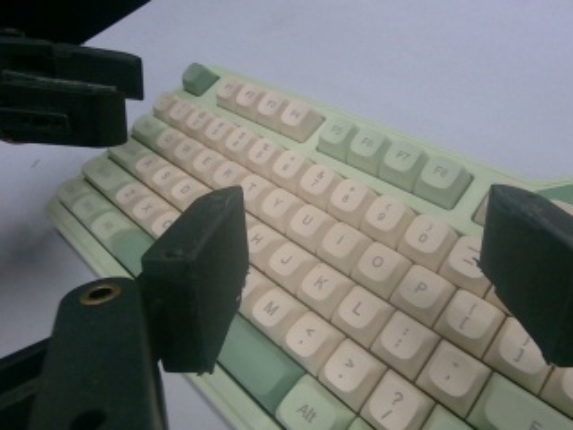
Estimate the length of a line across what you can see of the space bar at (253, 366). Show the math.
True size ≈ 1.7 cm
Edge pixels: (240, 382), (272, 344)
Size in pixels = √((272 − 240)² + (382 − 344)²) = 50 px
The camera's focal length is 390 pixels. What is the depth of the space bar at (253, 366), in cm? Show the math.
Depth = focal length × true size / size in pixels = 390 × 1.7 / 50 = 13.3 cm
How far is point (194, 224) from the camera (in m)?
0.080
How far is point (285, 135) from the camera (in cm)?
20.8
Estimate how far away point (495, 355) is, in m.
0.123
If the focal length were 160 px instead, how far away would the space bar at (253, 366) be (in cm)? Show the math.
Depth = focal length × true size / size in pixels = 160 × 1.7 / 50 = 5.4 cm
